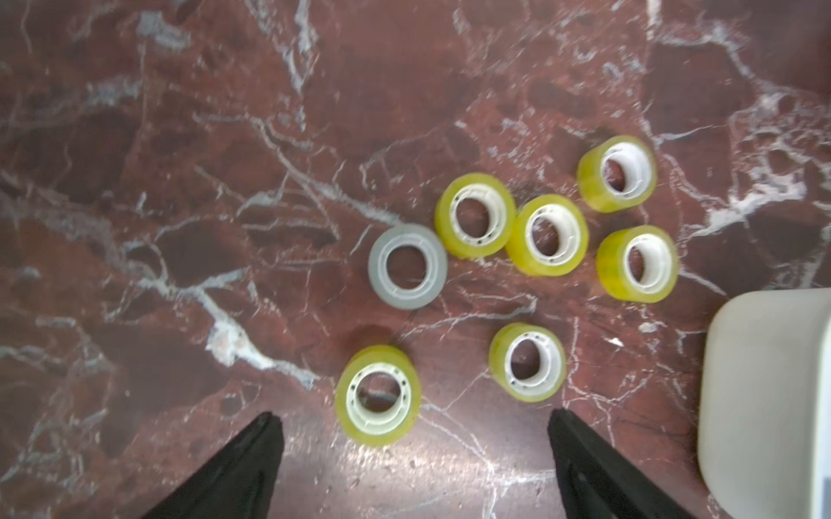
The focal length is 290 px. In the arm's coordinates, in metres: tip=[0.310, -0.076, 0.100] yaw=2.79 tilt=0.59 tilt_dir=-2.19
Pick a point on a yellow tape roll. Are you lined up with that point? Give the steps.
Yellow tape roll: pixel (645, 238)
Where the gripper would land: (393, 366)
Error right in the image ≈ 0.167 m
Error up in the image ≈ 0.070 m
Image right, in the arm's axes = (cos(yaw), sin(yaw)) = (cos(2.79), sin(2.79)) = (-0.939, 0.344)
Image up, in the arm's axes = (-sin(yaw), cos(yaw)) = (-0.344, -0.939)
Move = error right × image right + error up × image up = 0.167 × (-0.939, 0.344) + 0.070 × (-0.344, -0.939) = (-0.181, -0.008) m
Target = tip + move = (0.310, -0.076) + (-0.181, -0.008) = (0.129, -0.084) m
Length of the move = √((-0.181)² + (-0.008)²) = 0.181 m
Lined up (within 0.02 m)? 0.181 ≥ 0.02, so no
